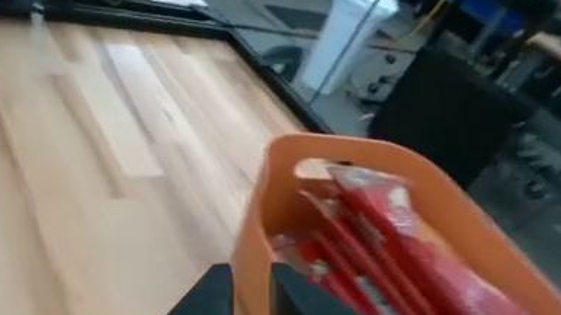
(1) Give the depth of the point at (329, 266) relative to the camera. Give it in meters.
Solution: around 0.362 meters
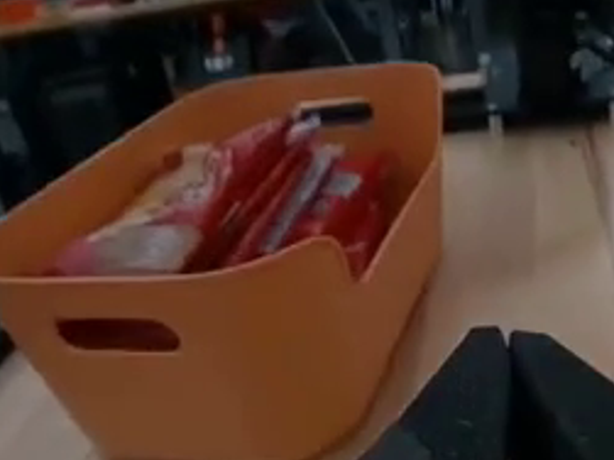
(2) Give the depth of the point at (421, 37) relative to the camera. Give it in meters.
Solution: around 3.267 meters
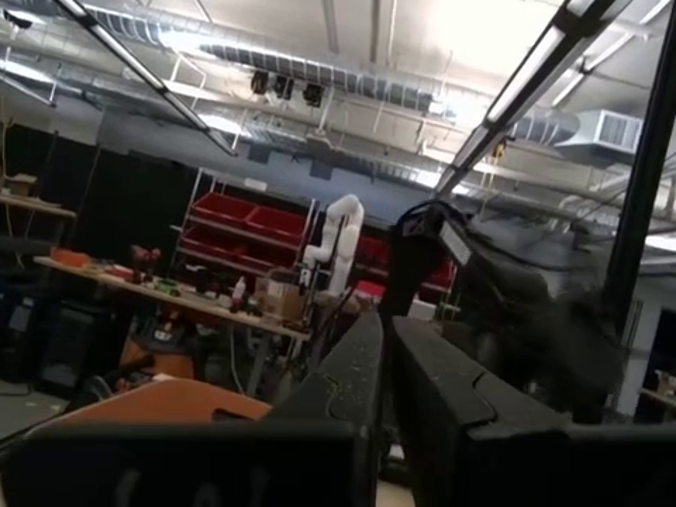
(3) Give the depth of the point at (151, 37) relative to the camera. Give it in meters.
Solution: around 3.677 meters
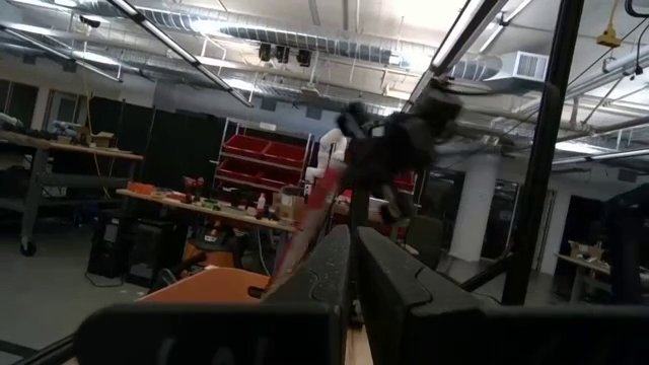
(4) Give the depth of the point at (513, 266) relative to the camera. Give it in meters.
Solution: around 0.710 meters
